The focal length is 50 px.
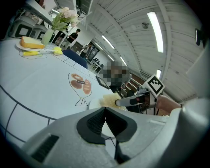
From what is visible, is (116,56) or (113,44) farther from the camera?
(116,56)

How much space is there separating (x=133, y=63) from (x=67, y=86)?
14.704 feet

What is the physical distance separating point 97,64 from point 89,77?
4186 mm

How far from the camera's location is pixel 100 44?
3966 millimetres

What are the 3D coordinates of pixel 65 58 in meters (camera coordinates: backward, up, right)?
(-0.291, 0.183, -0.296)

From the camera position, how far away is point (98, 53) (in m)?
4.049

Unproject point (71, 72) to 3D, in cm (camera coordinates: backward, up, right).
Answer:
(-22.1, 4.9, -16.7)

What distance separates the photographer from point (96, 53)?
401.3 cm

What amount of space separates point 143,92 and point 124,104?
0.265ft

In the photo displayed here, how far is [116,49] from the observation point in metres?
3.698

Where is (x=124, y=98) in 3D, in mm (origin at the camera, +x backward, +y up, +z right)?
(-167, -56, 71)

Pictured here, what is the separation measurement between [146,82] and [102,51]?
4795 millimetres

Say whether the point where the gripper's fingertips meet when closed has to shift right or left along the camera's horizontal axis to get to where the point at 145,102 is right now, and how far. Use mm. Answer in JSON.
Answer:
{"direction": "right", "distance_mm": 135}

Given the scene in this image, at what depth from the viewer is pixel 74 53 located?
40.9 cm

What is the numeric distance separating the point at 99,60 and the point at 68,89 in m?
4.585

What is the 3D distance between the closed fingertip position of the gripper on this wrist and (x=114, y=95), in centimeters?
9.3

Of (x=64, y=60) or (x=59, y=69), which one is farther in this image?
(x=64, y=60)

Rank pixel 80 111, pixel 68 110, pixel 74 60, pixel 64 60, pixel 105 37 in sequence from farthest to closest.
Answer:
pixel 105 37 > pixel 74 60 > pixel 64 60 > pixel 80 111 > pixel 68 110

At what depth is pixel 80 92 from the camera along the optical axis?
0.166m

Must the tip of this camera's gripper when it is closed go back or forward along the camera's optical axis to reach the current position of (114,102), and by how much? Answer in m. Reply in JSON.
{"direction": "forward", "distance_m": 0.077}

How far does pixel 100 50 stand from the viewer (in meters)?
3.982

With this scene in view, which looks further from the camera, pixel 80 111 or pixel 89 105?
pixel 89 105

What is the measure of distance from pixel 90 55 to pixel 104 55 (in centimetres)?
127.0

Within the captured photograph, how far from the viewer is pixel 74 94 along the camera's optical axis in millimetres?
138

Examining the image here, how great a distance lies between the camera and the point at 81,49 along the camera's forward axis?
3.600 metres

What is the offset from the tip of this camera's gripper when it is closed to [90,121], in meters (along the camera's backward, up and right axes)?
(0.051, -0.003, -0.028)

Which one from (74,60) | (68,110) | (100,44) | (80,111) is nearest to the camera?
(68,110)
